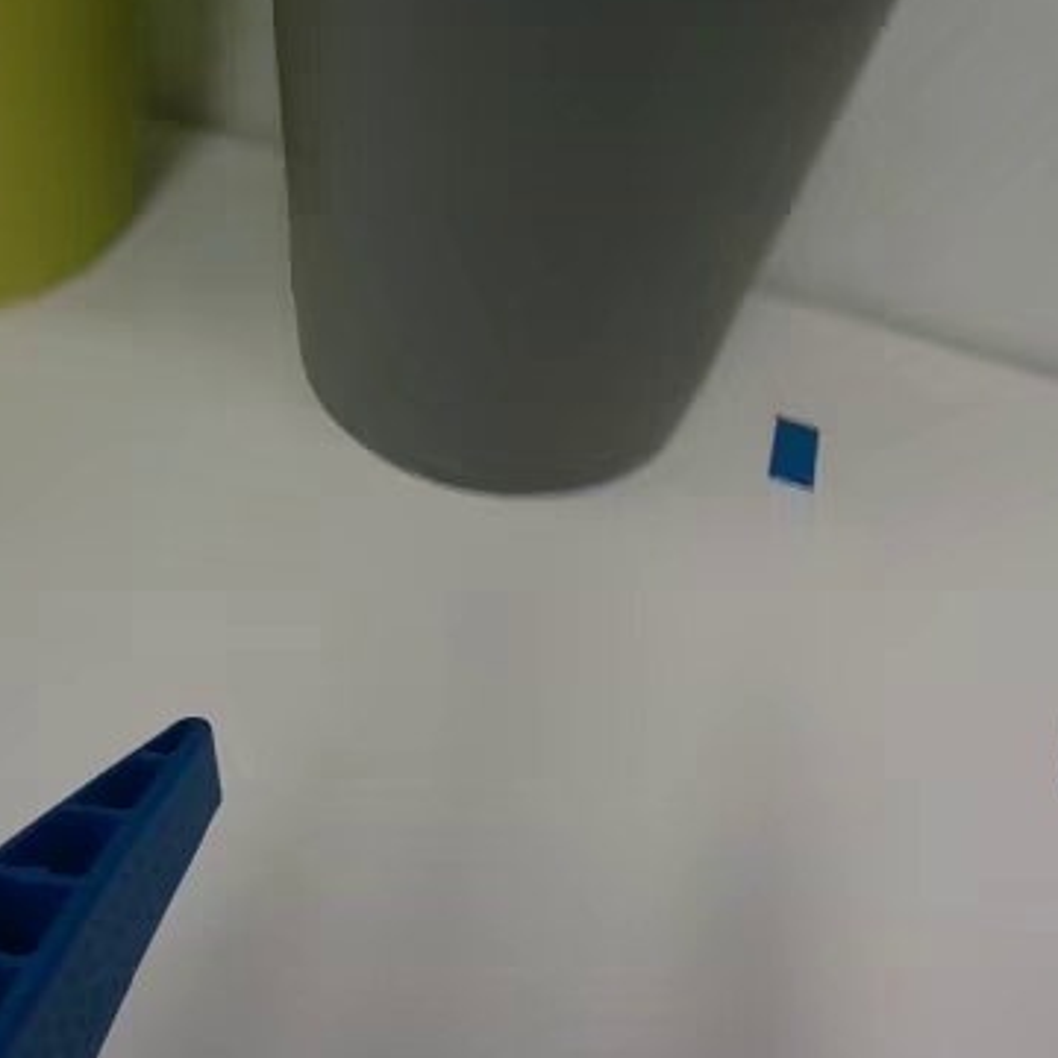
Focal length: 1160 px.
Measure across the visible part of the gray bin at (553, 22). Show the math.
True size ≈ 17.8 cm
Edges: (280, 71), (888, 9)
Apparent size = √((888 − 280)² + (71 − 9)²) = 611 px
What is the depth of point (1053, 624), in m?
0.438
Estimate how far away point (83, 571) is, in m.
0.351
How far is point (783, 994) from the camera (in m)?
0.312
